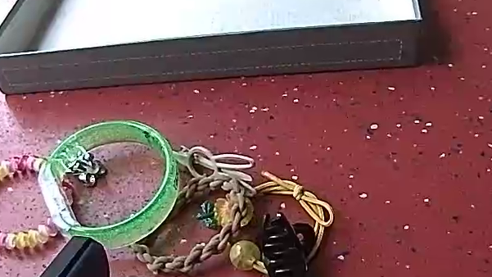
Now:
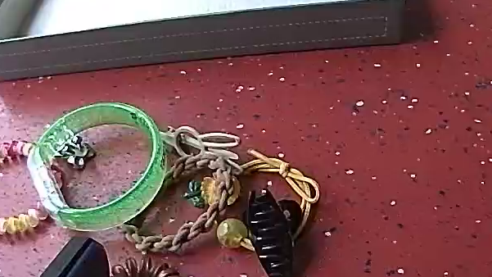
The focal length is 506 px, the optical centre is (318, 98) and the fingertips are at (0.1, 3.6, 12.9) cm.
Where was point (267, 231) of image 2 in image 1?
[280, 254]
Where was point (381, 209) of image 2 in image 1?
[395, 233]
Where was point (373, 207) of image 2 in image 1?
[386, 232]
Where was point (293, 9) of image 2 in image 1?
[308, 30]
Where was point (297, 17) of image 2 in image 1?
[312, 38]
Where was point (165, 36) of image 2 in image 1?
[178, 54]
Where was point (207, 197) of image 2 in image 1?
[220, 219]
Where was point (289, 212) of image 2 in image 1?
[302, 235]
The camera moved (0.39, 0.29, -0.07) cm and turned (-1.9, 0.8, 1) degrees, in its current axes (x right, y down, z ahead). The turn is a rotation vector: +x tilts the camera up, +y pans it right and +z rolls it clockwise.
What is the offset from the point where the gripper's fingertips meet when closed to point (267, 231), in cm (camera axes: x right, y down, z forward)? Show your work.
Same point in image 1: (280, 254)
Lens distortion: small
Corrected for the turn = (280, 254) rotated by (1.9, -0.8, -1) degrees = (276, 237)
Disparity in x = 276 − 267 = 9 px, too small to triangulate
Estimated depth ≈ 20.7 cm
Right of the camera ≈ -2.1 cm
Down from the camera ≈ 5.6 cm
Offset = (right, down, depth) − fingertips = (-2.1, 5.6, 20.7) − (0.1, 3.6, 12.9) = (-2.2, 2.0, 7.8) cm
Between the fingers? no
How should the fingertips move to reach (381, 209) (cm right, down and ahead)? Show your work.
Same point in image 1: (395, 233)
Lens distortion: small
Corrected for the turn = (395, 233) rotated by (1.9, -0.8, -1) degrees = (389, 214)
Disparity in x = 389 − 381 = 8 px, too small to triangulate
Estimated depth ≈ 23.6 cm
Right of the camera = (x − centre x) × depth ÷ focal length = (381 − 318) × 23.6 ÷ 506 = 2.9 cm
Down from the camera = (y − centre y) × depth ÷ focal length = (209 − 98) × 23.6 ÷ 506 = 5.2 cm
Offset = (right, down, depth) − fingertips = (2.9, 5.2, 23.6) − (0.1, 3.6, 12.9) = (2.8, 1.6, 10.7) cm
Between the fingers? no
